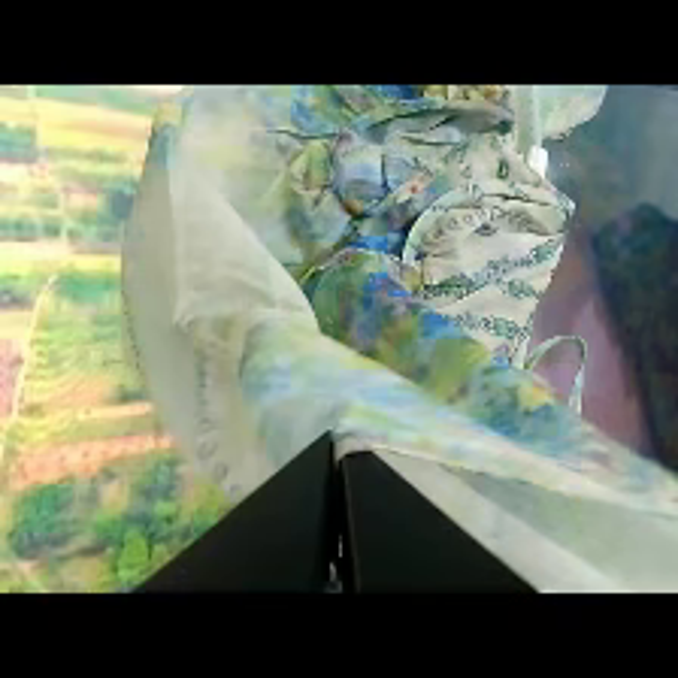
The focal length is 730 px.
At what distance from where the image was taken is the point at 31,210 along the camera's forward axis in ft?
0.946

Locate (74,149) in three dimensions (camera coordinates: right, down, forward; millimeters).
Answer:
(-100, -83, 299)

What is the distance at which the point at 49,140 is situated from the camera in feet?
0.961

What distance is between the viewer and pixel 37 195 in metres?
0.290

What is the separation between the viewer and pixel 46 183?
0.959ft

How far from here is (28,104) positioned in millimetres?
287

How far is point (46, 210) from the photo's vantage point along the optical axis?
0.958 feet

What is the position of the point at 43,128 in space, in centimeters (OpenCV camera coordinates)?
(-10.9, -8.9, 29.2)

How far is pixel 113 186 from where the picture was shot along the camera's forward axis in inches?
12.13

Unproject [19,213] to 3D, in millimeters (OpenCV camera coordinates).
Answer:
(-117, -54, 286)

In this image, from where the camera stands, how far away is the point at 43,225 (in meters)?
0.291

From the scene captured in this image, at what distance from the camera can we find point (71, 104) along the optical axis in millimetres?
298
